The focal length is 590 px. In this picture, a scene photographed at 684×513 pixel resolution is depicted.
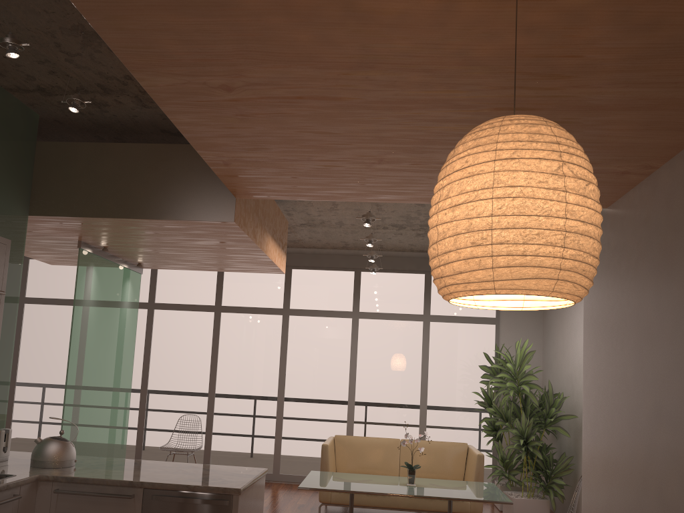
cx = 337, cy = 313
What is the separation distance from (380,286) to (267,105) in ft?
19.4

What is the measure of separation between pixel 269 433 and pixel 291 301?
1923 millimetres

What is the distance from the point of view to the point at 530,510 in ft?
21.4

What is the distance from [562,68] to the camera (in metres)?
2.29

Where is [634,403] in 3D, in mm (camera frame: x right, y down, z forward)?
(1734, 526, 3448)

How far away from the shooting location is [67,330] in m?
8.87

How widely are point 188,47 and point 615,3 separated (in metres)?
1.52

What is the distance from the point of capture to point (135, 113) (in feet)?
14.2

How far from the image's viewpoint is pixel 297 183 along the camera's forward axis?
12.6 feet

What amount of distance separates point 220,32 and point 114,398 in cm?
463

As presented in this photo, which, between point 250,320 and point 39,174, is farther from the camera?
point 250,320

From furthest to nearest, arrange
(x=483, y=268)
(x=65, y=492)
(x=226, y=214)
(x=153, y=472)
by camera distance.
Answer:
(x=226, y=214) > (x=153, y=472) > (x=65, y=492) > (x=483, y=268)

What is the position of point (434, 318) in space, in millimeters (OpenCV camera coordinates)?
(1385, 65, 8434)

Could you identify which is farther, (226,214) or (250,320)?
(250,320)

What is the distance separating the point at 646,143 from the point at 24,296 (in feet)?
28.7

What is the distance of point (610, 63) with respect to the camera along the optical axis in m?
2.24

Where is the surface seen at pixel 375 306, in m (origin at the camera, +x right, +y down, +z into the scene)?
(0.54, -0.11, 8.53)

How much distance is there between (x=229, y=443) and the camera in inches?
334

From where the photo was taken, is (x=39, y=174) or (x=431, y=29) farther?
(x=39, y=174)

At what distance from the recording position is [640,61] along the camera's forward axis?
221 centimetres

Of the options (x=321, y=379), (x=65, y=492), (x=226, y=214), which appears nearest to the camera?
(x=65, y=492)

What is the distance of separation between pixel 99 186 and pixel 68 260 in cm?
223

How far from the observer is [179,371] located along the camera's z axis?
28.4 ft
